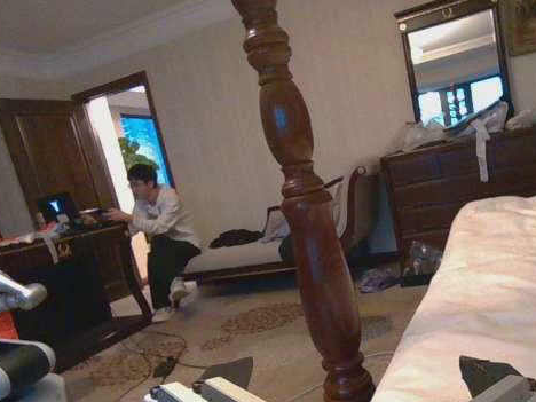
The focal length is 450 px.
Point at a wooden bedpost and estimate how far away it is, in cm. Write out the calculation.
Position in the image: (308, 211)
Opposite edges: (282, 196), (324, 185)
Apparent size = sqrt((324 - 282)^2 + (196 - 185)^2) = 43 px
Real size: about 7.3 cm
Depth = focal length * real size / apparent size = 450 * 7.3 / 43 = 76.4 cm
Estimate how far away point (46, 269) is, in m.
3.020
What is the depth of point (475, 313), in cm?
65.0
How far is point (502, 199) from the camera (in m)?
1.650
